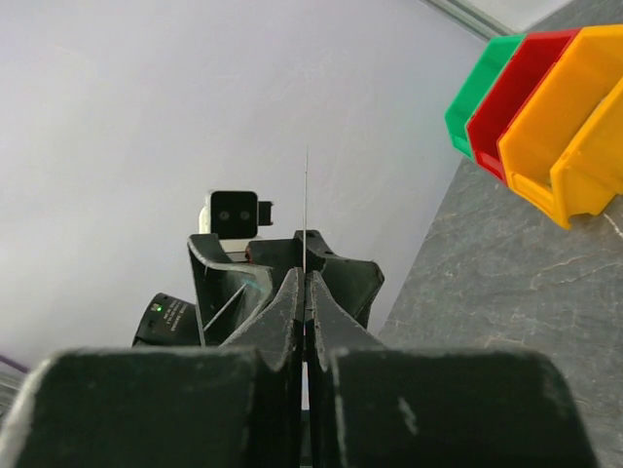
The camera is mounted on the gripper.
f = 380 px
1. Taking depth into account, what's the distance between the point at [290, 115] and the point at [174, 69]?
approx. 8.8 inches
2. The point at [373, 355] to the point at [192, 115], how far?
approx. 29.0 inches
3. Tell me if the point at [604, 72] is farther away than the point at [588, 373]. Answer yes or no.
yes
4. Measure how far the point at [588, 373] and the point at [54, 255] are from each other.
approx. 31.1 inches
5. What's the distance from my viewpoint to the point at [290, 115]?
approx. 28.6 inches
6. Can you tell me which is farther away, the point at [373, 355] or the point at [192, 115]?
the point at [192, 115]
7. Give me the depth of the point at [54, 255].
approx. 26.8 inches
